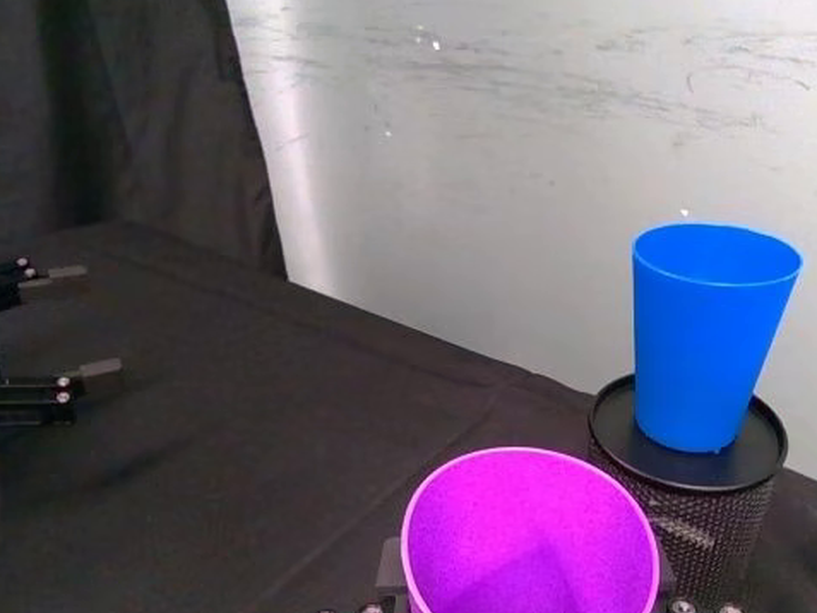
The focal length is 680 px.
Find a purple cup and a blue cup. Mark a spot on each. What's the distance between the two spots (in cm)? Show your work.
Purple cup: pixel (530, 552), depth: about 16.5 cm
Blue cup: pixel (711, 285), depth: about 23.7 cm
Difference in the image plane: about 10.0 cm
Depth difference = 23.7 - 16.5 = 7.2 cm
Total distance = sqrt(difference in the image plane^2 + depth difference^2) = sqrt(10.0^2 + 7.2^2) = 12.3 cm
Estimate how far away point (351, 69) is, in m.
0.882
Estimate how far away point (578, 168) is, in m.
0.751
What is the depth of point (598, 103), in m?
0.706
